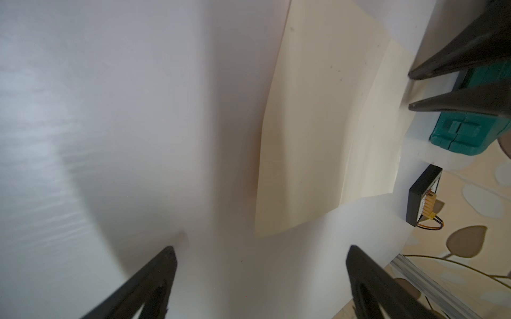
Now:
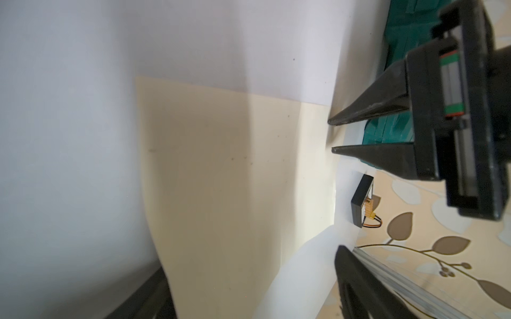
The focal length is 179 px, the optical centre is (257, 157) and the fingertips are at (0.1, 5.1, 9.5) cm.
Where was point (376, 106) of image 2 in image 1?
[479, 41]
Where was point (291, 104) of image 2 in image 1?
[383, 34]
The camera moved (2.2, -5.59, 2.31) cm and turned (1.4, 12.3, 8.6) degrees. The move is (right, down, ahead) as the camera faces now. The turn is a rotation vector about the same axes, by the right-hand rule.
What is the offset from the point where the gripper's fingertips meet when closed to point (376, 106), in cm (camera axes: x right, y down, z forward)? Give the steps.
Match in image 1: (479, 41)
Lens distortion: small
With the camera's turn undone = (479, 41) rotated by (-1.4, -12.3, -8.6) degrees = (385, 45)
Shift in y = 45 - 106 = -61 px
Pixels from centre = 45 - 157 = -112 px
Depth = (focal length × move down - pixels from centre × move ahead) / shift = (179 × (-5.59) - (-112) × 2.31) / (-61) = (-1000.61 - (-258.72)) / (-61) = -741.89 / (-61) = 12.2 cm
Right of the camera ≈ 8.1 cm
Down from the camera ≈ -3.2 cm
Offset = (right, down, depth) - fingertips = (8.1, -3.2, 12.2) - (0.1, 5.1, 9.5) = (8.0, -8.3, 2.7) cm
Between the fingers? no
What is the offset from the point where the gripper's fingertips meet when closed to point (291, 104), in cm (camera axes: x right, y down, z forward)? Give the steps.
Match in image 1: (383, 34)
Lens distortion: small, but non-square pixels can throw off triangulation
Estimated depth ≈ 11.4 cm
Right of the camera ≈ 2.2 cm
Down from the camera ≈ -3.1 cm
Offset = (right, down, depth) - fingertips = (2.2, -3.1, 11.4) - (0.1, 5.1, 9.5) = (2.1, -8.2, 1.9) cm
Between the fingers? no
